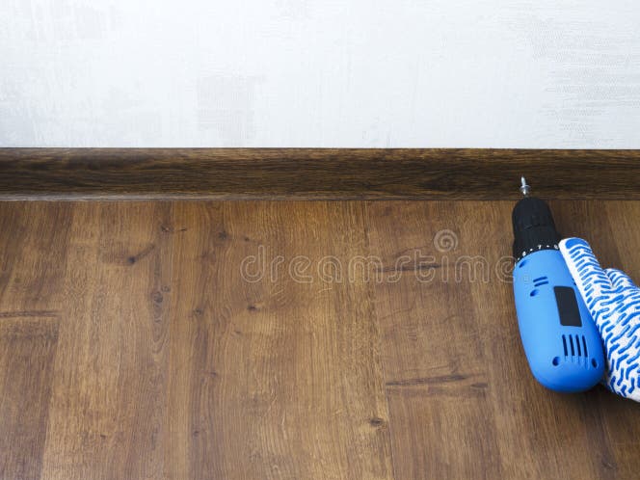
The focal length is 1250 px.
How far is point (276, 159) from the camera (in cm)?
128.5
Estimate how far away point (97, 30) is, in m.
1.16
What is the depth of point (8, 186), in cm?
128.0
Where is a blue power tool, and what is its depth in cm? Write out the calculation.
Pixel: (550, 305)
Endpoints: (523, 177), (575, 391)
Size in pixels = √((575 - 523)² + (391 - 177)²) = 220 px
Real size ≈ 21.1 cm
Distance from the camera = focal length × real size / size in pixels = 1250 × 21.1 / 220 = 119.9 cm
